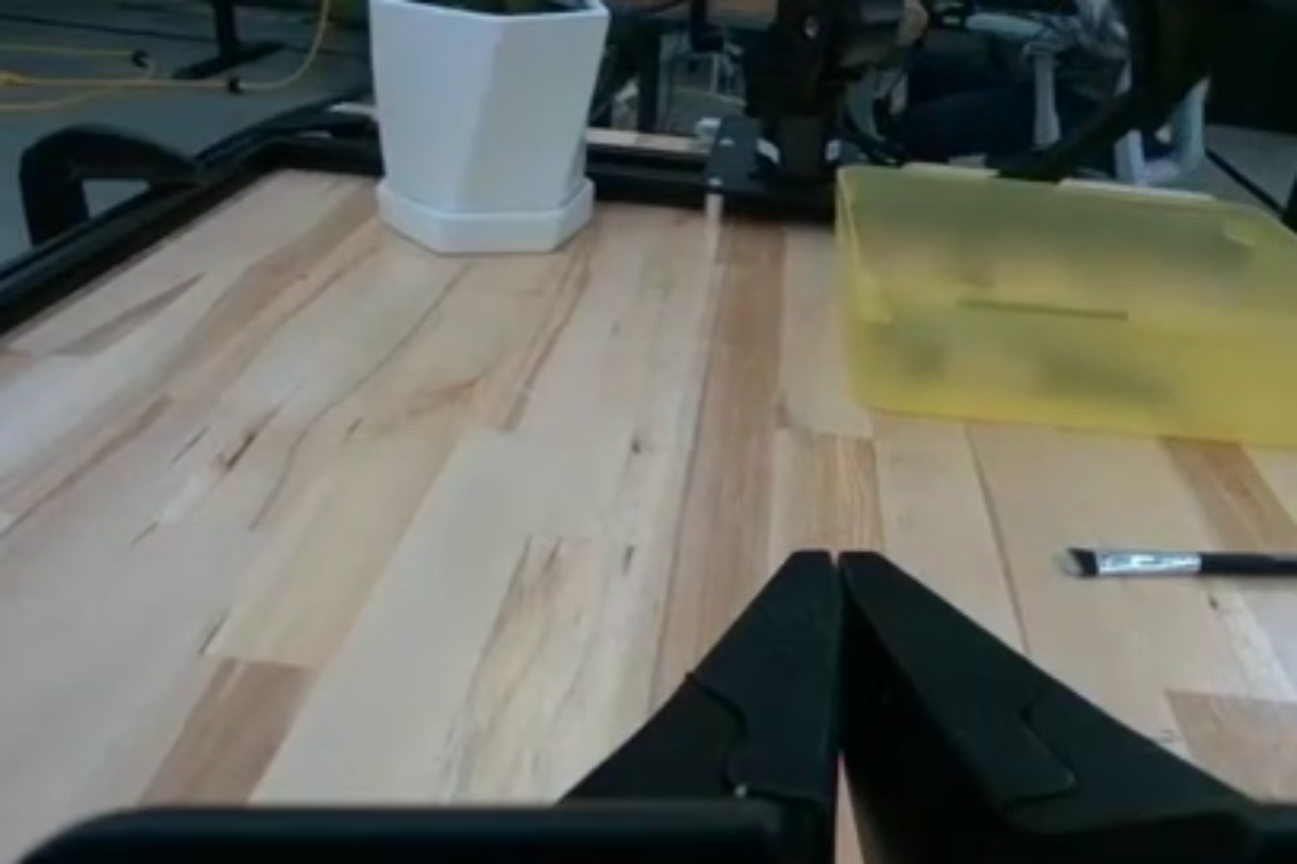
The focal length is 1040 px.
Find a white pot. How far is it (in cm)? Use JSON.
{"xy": [485, 78], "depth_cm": 55.7}
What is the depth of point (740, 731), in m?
0.07
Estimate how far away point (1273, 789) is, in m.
0.30
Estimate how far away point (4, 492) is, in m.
0.37
